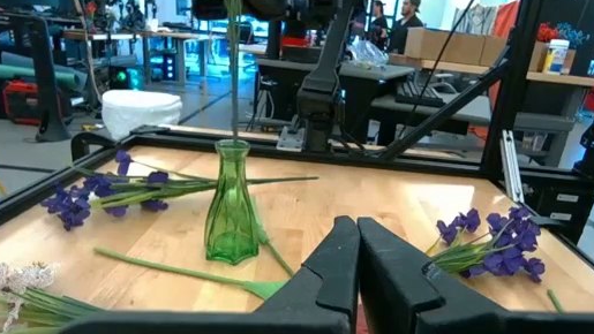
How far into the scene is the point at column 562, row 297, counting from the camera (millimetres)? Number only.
381

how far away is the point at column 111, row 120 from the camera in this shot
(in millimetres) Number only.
2350

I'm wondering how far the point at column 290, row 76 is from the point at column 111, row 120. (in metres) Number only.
1.383

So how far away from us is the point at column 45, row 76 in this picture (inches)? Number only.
126.0

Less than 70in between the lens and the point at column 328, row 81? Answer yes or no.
yes

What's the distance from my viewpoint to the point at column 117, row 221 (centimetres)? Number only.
47.4

